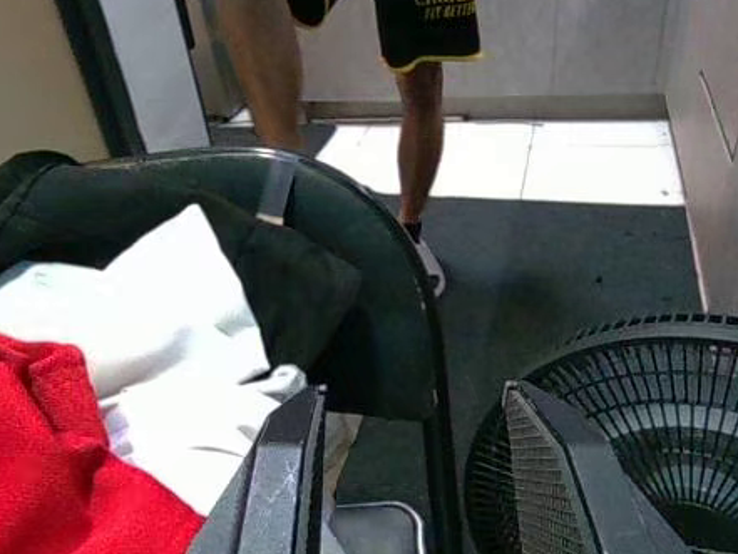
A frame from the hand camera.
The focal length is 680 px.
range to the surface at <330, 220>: 39.5 centimeters
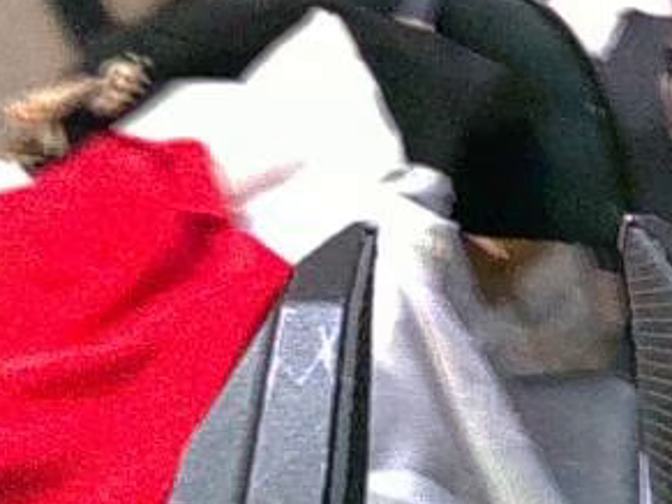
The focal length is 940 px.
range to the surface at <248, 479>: 7.5 centimeters
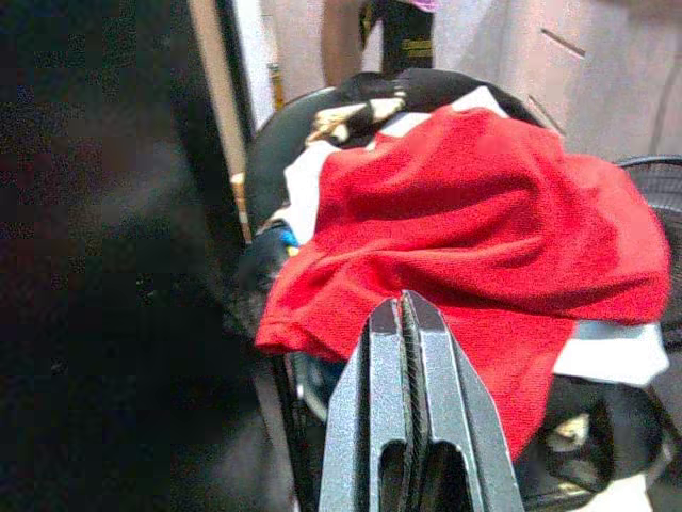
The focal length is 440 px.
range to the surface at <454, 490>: 6.6 centimeters
